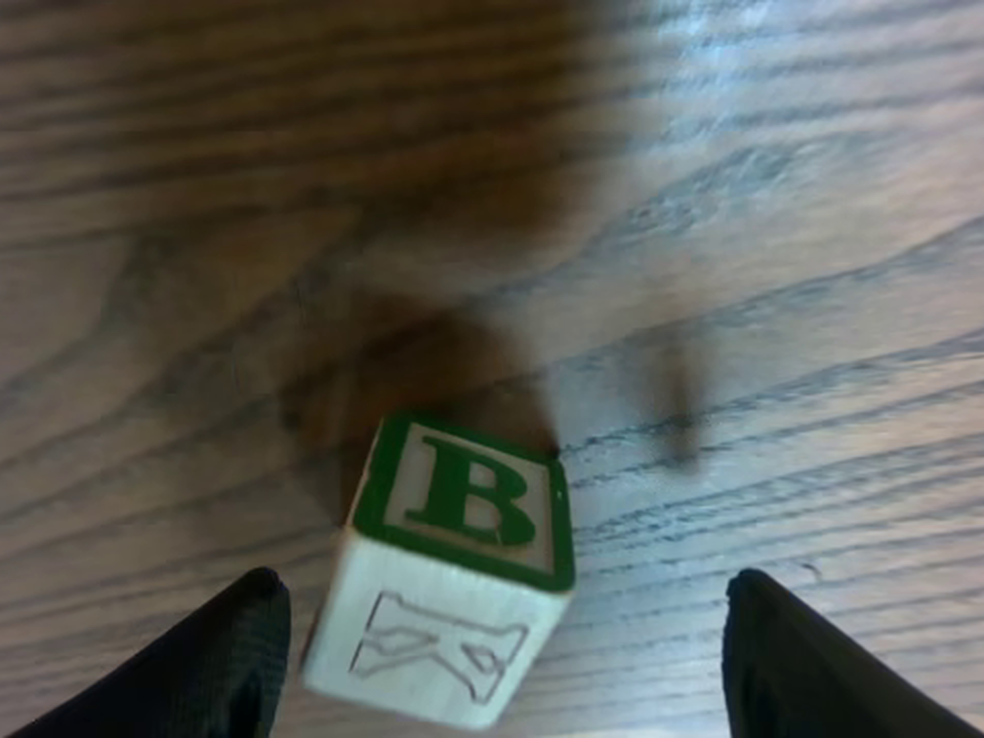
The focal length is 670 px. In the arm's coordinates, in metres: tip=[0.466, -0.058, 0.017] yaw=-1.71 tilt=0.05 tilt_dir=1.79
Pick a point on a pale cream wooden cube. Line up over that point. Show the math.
Pale cream wooden cube: at (456, 575)
Spot straight below the gripper: (490, 606)
Error right in the image ≈ -0.003 m
Error up in the image ≈ 0.015 m
Image right, in the arm's axes = (cos(yaw), sin(yaw)) = (cos(-1.71), sin(-1.71)) = (-0.139, -0.990)
Image up, in the arm's axes = (-sin(yaw), cos(yaw)) = (0.990, -0.139)
Move = error right × image right + error up × image up = -0.003 × (-0.139, -0.990) + 0.015 × (0.990, -0.139) = (0.015, 0.001) m
Goal = tip + move = (0.466, -0.058) + (0.015, 0.001) = (0.481, -0.057) m
Length of the move = √(0.015² + 0.001²) = 0.015 m
Lined up before moving (within 0.02 m)? 0.015 < 0.02, so yes
